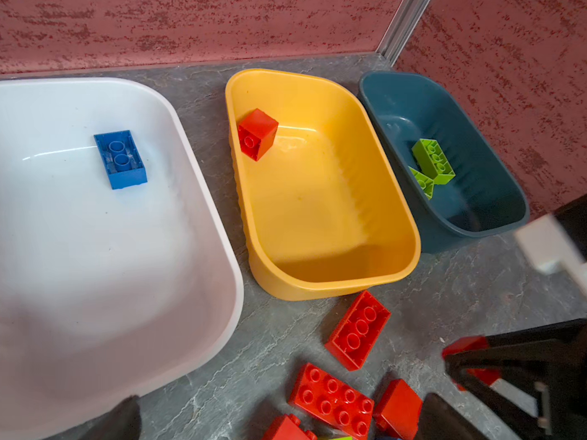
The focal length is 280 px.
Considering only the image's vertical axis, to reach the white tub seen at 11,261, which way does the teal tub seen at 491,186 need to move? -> down
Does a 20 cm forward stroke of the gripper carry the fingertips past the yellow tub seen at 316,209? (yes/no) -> no
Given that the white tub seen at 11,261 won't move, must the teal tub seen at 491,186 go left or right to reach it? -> left
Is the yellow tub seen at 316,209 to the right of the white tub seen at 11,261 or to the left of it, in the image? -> right
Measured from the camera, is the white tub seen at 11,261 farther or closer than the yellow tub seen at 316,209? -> closer
